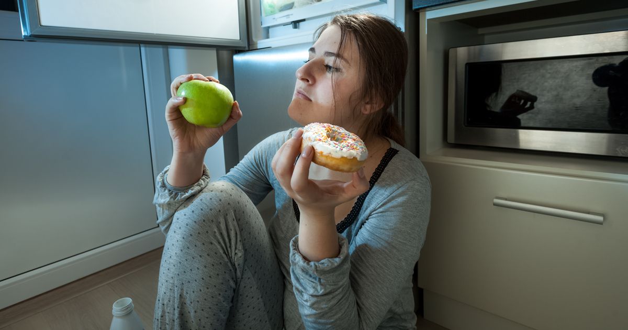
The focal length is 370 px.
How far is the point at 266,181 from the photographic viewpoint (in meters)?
1.08

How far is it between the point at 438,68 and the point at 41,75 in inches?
58.6

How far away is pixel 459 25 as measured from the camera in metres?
1.25

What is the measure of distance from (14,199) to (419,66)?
159 centimetres

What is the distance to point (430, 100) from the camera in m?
1.15

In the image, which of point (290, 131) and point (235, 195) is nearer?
point (235, 195)

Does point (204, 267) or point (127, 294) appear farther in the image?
point (127, 294)

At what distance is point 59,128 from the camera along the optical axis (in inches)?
60.7

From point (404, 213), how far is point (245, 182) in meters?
0.50

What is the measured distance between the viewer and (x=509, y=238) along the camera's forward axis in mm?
1009

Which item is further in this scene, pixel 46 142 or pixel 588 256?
pixel 46 142

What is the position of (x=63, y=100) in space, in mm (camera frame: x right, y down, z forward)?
(-1033, -264, 1540)

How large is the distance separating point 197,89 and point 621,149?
1015 mm

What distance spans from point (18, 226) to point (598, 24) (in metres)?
2.19

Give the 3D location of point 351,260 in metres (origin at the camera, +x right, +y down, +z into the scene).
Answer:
(0.08, 0.19, 0.75)

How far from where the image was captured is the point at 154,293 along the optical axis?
1.52 meters

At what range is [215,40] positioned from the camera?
1.30 m

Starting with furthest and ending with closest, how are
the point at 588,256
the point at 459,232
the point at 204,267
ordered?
the point at 459,232, the point at 588,256, the point at 204,267

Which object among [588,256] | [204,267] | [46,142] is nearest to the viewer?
[204,267]

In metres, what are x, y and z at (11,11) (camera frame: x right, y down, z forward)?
(-1.07, -0.54, 1.32)

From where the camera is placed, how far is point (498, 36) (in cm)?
137

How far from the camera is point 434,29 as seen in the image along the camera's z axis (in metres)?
1.11

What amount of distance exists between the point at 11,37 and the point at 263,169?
3.71 feet
